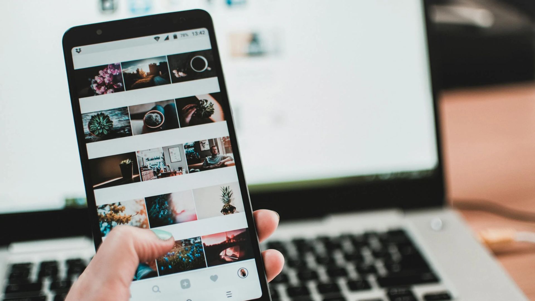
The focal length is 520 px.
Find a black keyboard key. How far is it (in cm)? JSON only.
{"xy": [406, 279], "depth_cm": 38.7}
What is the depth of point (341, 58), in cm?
45.4
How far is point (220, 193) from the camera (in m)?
0.356
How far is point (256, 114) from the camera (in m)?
0.455
